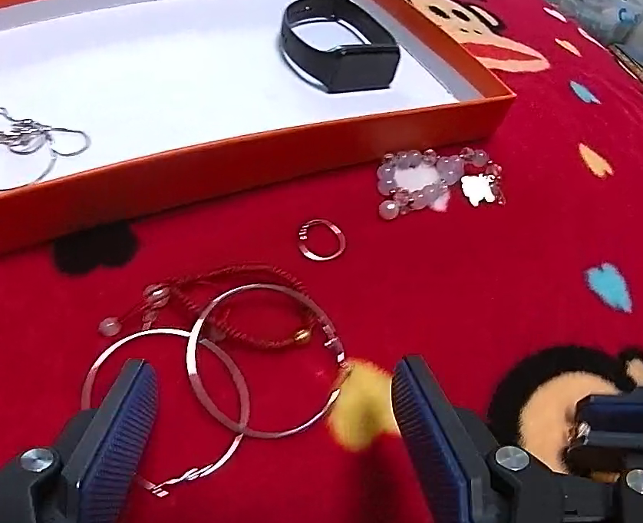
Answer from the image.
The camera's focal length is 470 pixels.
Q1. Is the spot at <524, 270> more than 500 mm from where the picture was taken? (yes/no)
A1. No

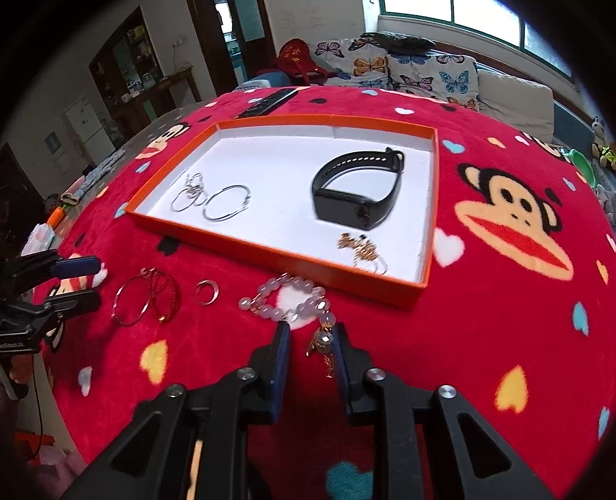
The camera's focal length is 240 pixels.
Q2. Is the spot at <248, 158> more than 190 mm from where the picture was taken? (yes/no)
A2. Yes

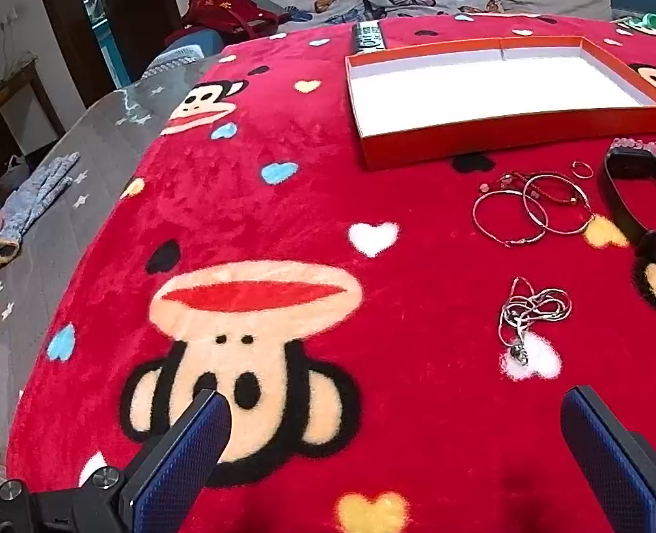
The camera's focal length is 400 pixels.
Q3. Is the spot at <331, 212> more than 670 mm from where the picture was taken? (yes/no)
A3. No

